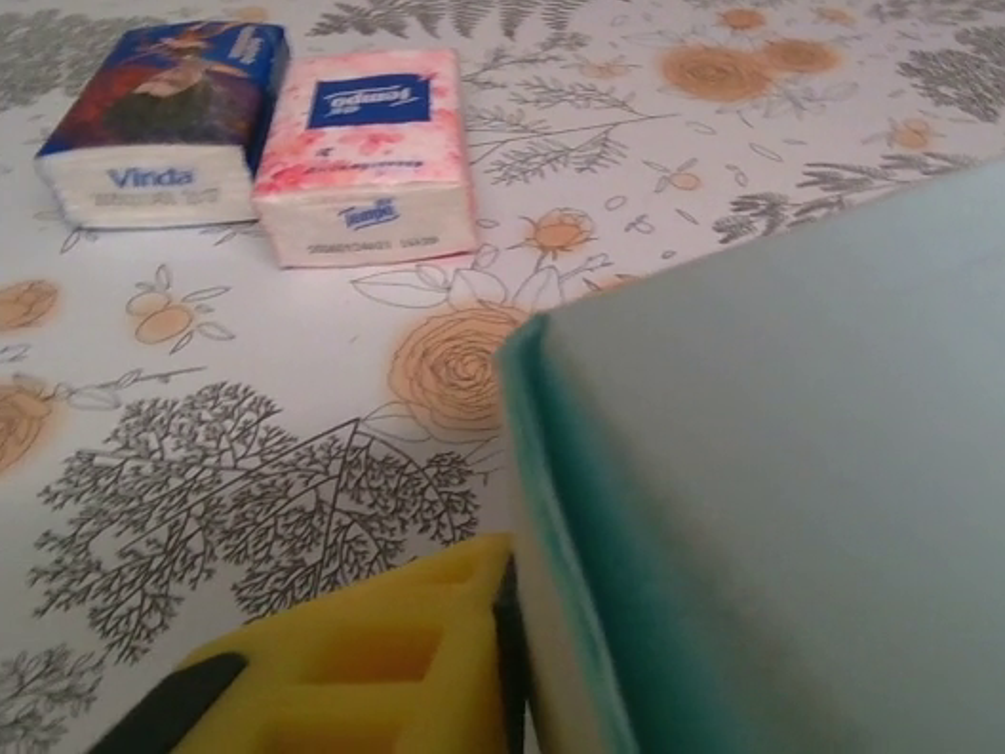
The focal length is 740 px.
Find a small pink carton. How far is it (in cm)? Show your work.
Position in the image: (364, 183)
Edges: (260, 168), (463, 150)
Apparent size = √((463 - 260)² + (168 - 150)²) = 204 px
Actual size ≈ 5.0 cm
Distance from the camera = focal length × actual size / apparent size = 740 × 5.0 / 204 = 18.1 cm
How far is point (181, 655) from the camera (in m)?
0.126
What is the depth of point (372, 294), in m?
0.192
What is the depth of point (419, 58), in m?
0.227
